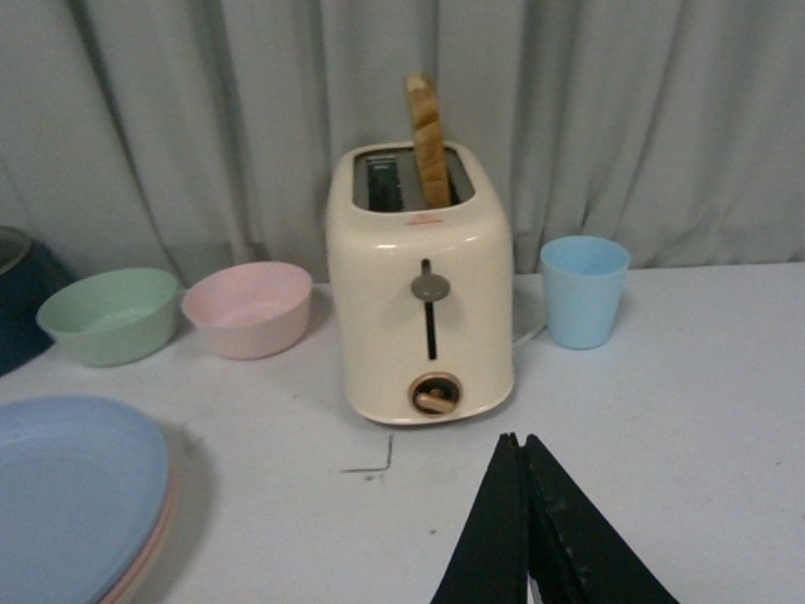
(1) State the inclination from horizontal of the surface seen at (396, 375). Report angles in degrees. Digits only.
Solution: 85
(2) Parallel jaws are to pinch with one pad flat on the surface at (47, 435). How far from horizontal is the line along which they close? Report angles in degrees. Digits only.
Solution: 54
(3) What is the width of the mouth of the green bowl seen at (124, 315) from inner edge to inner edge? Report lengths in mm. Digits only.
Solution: 109
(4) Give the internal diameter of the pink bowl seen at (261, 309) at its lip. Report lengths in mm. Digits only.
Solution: 114
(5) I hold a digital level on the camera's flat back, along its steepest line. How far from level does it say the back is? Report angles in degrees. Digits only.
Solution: 59
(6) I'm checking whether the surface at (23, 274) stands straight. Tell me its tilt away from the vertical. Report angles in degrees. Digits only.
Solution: 1
